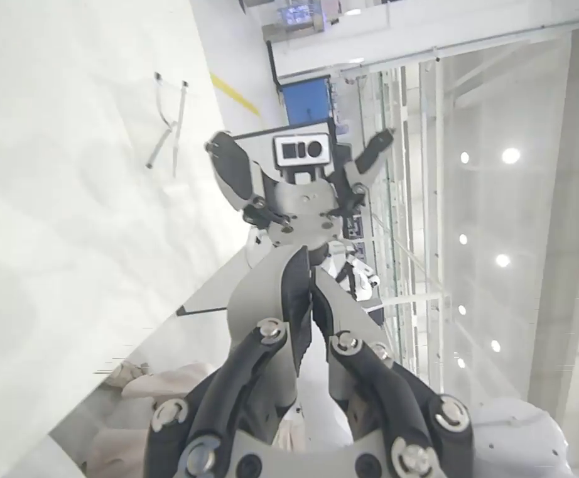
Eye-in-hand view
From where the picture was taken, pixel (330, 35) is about 384 centimetres away.
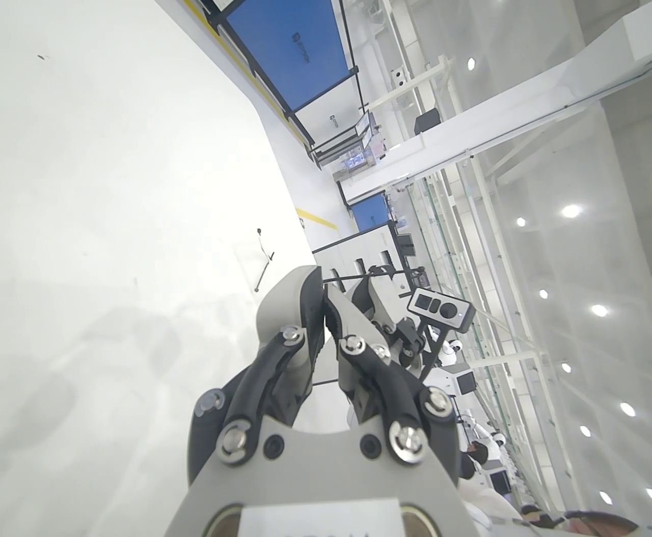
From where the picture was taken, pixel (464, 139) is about 289 centimetres away.
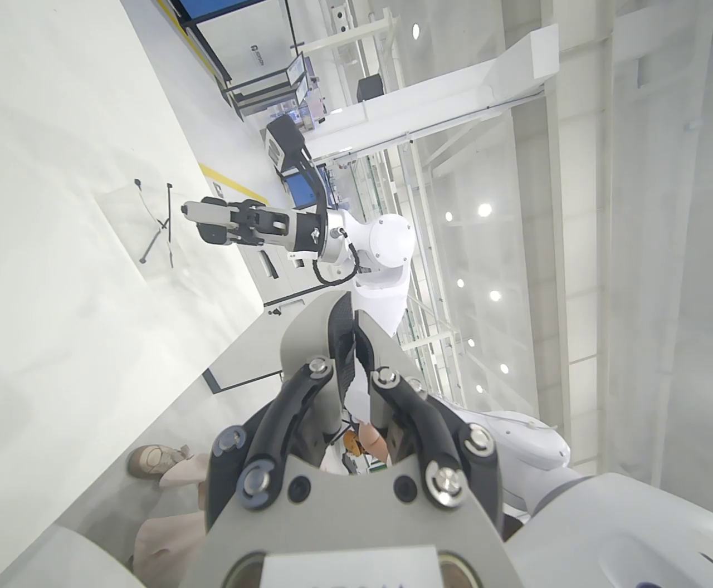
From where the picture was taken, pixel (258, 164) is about 312 centimetres away.
